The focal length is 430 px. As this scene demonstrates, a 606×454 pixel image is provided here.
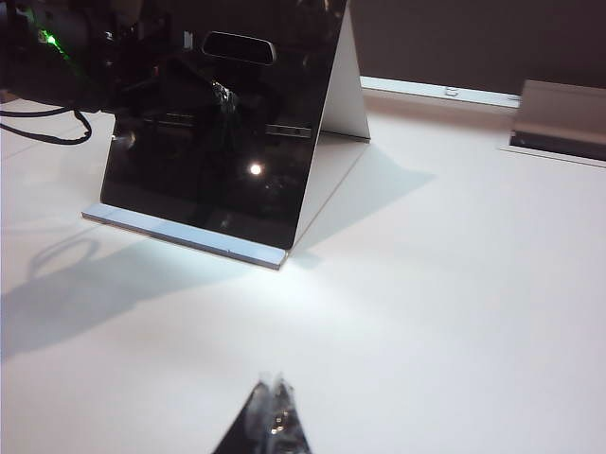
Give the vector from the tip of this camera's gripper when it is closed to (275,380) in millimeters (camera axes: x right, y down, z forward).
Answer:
(-11, 54, 157)

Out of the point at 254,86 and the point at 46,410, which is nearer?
the point at 46,410

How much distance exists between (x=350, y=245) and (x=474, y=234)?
112 millimetres

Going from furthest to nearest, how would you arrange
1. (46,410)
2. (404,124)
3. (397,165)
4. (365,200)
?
(404,124)
(397,165)
(365,200)
(46,410)

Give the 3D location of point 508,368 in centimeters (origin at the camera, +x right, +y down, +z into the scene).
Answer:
(12.1, 8.7, 26.2)

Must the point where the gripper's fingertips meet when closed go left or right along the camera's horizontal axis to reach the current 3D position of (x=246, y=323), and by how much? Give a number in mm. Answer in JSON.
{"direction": "left", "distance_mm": 33}

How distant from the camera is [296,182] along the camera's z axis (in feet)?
1.14

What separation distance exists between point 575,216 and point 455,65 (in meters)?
0.33

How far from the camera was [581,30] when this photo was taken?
54.4 centimetres

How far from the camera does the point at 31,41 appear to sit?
249mm

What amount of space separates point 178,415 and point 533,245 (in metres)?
0.30

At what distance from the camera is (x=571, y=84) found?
0.58 m

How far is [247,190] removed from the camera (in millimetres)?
362

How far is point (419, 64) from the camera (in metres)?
0.65

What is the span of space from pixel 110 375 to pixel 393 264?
212 millimetres

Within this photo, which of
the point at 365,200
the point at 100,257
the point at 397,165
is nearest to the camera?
the point at 100,257

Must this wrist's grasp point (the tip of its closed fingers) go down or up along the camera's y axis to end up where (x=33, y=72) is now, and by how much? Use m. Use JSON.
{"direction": "up", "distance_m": 0.128}

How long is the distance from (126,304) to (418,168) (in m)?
0.33

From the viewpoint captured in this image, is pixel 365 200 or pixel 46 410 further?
pixel 365 200

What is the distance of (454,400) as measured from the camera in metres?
0.24

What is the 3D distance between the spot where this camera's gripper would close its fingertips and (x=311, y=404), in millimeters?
158

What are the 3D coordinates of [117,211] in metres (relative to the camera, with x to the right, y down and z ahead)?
(-0.175, -0.013, 0.397)

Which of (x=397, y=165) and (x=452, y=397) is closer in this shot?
(x=452, y=397)

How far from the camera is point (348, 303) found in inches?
12.06

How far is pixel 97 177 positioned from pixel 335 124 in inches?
10.90

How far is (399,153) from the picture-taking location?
1.677ft

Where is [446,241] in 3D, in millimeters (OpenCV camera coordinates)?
(118, 14, 368)
